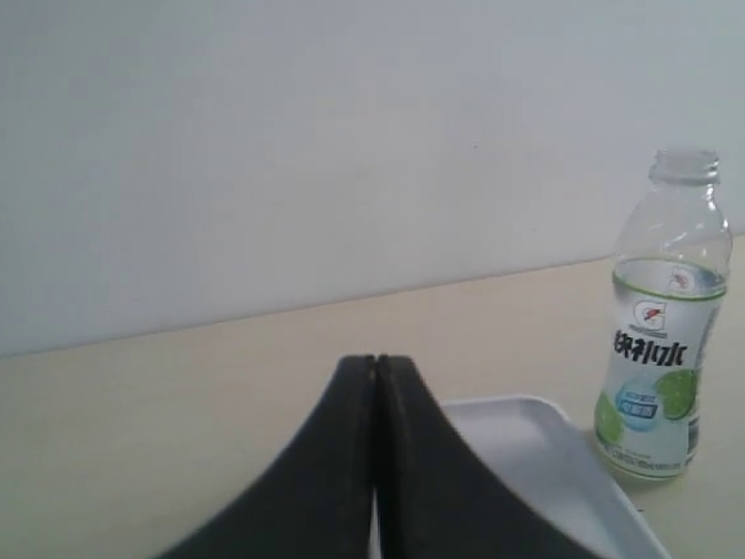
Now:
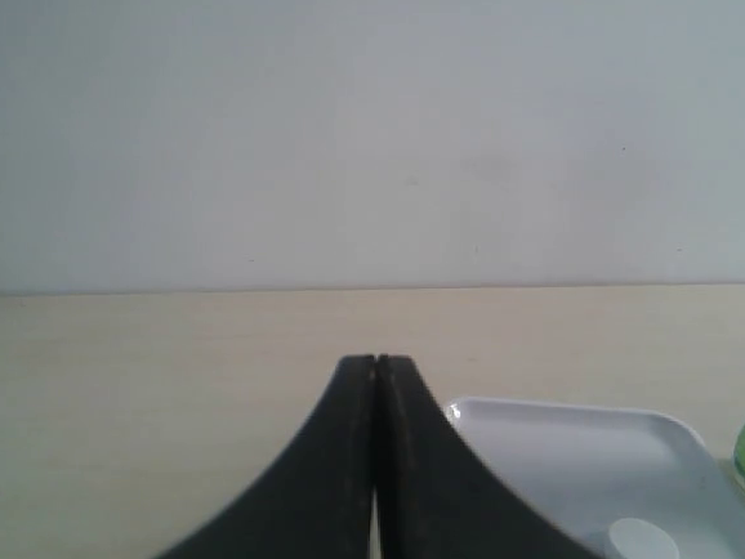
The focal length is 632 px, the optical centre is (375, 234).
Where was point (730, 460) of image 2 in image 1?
[592, 430]
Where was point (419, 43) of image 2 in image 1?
[267, 65]
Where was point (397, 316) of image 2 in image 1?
[278, 338]
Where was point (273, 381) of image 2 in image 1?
[149, 426]
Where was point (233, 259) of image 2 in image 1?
[98, 303]
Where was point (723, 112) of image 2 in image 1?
[559, 109]
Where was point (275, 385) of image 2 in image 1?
[150, 430]
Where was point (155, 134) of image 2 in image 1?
out of view
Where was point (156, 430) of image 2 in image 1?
[18, 499]
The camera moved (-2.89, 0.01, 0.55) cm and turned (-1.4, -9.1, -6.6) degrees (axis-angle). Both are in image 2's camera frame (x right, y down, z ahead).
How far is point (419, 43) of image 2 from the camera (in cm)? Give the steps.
In image 1: (267, 65)
Lens distortion: small
Corrected for the turn = (267, 65) rotated by (1.4, 9.1, 6.6) degrees = (389, 45)
Shift in x = 389 - 419 = -30 px
Pixels from centre = 389 - 375 = 14 px
Depth = (focal length × move right - pixels from centre × move ahead) / shift = (632 × (-2.89) - 14 × 0.55) / (-30) = (-1826.48 - 7.7) / (-30) = -1834.18 / (-30) = 61.1 cm
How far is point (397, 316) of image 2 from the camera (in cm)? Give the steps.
In image 1: (278, 338)
Lens distortion: small
Corrected for the turn = (278, 338) rotated by (1.4, 9.1, 6.6) degrees = (369, 315)
Shift in x = 369 - 397 = -28 px
Pixels from centre = 369 - 375 = -6 px
Depth = (focal length × move right - pixels from centre × move ahead) / shift = (632 × (-2.89) - (-6) × 0.55) / (-28) = (-1826.48 - (-3.3)) / (-28) = -1823.18 / (-28) = 65.1 cm
